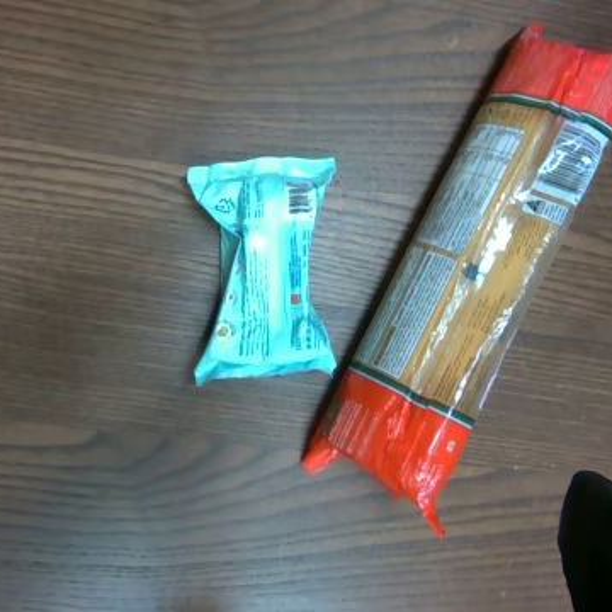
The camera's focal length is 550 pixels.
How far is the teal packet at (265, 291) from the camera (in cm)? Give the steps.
True size ≈ 12.3 cm
Edges: (261, 159), (268, 374)
Size in pixels = √((268 - 261)² + (374 - 159)²) = 215 px
Distance from the camera = focal length × true size / size in pixels = 550 × 12.3 / 215 = 31.5 cm
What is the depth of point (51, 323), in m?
0.322
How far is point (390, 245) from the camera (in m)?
0.345
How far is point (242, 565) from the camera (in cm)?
33.8
